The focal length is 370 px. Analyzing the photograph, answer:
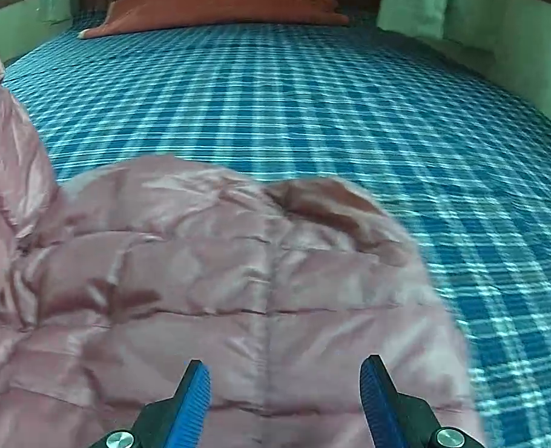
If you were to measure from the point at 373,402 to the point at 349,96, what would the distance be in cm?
47.9

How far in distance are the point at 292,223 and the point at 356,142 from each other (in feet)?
0.625

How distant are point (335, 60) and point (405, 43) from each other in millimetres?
471

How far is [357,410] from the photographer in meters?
0.135

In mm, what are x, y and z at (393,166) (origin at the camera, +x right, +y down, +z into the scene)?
(114, -58, 342)

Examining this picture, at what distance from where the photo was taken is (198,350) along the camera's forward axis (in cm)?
15.4

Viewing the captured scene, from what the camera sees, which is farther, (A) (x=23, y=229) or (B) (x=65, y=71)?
(B) (x=65, y=71)

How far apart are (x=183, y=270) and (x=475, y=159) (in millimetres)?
348

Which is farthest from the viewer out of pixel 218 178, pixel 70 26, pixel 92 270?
pixel 70 26

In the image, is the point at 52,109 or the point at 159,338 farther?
the point at 52,109

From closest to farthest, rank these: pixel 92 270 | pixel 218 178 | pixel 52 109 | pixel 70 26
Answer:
pixel 92 270, pixel 218 178, pixel 52 109, pixel 70 26

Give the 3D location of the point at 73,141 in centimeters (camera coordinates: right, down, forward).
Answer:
(-23.5, -10.2, 37.8)

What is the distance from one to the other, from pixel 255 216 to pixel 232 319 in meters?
0.082

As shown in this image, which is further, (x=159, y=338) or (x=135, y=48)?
(x=135, y=48)

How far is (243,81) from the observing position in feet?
1.756

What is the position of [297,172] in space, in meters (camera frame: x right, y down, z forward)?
(0.019, -0.045, 0.323)

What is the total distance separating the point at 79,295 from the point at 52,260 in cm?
3.9

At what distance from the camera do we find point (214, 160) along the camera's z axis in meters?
0.337

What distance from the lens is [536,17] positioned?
58.7 centimetres

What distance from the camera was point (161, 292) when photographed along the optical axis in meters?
0.180

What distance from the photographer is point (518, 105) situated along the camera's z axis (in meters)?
0.612

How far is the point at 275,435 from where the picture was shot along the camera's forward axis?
12.5 cm

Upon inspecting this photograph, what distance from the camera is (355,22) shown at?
1.276 metres
